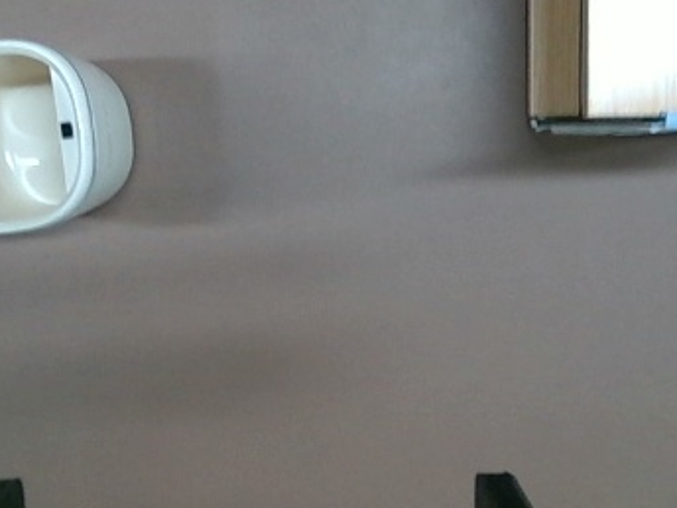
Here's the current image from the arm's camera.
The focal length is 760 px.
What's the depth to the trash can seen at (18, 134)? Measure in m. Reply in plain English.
From the viewpoint of this photo, the trash can seen at (18, 134) is 0.553 m away.
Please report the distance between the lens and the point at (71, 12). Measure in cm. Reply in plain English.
The camera is separated from the point at (71, 12) by 61.5 cm.
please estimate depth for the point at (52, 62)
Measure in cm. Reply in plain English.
The point at (52, 62) has a depth from the camera of 48.4 cm.
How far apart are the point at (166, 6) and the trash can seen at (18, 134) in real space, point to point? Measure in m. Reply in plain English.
Taking depth into account, the point at (166, 6) and the trash can seen at (18, 134) are 0.163 m apart.
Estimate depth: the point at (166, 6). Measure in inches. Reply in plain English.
From where the picture was taken, the point at (166, 6) is about 24.1 in away.
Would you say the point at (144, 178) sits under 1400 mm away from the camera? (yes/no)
Yes.
